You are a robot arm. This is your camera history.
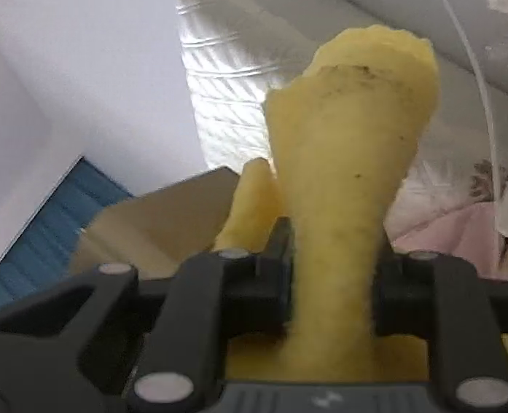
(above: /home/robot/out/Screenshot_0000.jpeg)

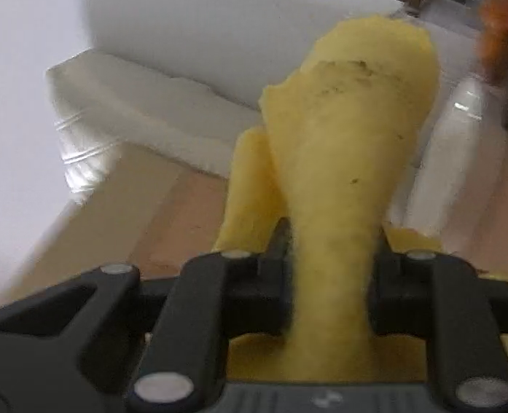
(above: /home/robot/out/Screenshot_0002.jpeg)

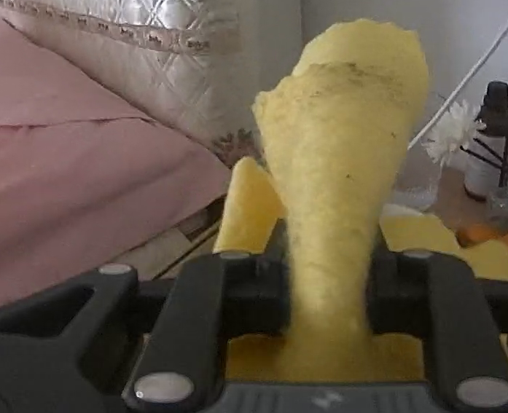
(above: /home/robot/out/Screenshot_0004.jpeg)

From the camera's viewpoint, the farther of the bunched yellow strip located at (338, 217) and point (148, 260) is point (148, 260).
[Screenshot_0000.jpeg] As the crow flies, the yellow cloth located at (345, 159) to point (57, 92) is two hundred twenty-six centimetres.
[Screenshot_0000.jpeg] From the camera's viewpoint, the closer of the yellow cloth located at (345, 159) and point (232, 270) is point (232, 270).
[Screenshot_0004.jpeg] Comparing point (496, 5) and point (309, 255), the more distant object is point (496, 5).
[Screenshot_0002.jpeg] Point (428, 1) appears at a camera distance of forty-three centimetres.
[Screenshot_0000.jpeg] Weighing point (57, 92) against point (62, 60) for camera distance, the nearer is point (62, 60).
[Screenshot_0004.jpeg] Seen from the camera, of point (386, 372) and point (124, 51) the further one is point (124, 51).
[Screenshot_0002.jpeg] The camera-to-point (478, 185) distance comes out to thirty-one centimetres.
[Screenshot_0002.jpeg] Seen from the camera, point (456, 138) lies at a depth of forty centimetres.
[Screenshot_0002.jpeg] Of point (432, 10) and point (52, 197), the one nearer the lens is point (432, 10).
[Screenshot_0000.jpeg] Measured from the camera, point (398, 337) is nine centimetres away.
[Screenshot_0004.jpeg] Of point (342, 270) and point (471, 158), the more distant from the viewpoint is point (471, 158).
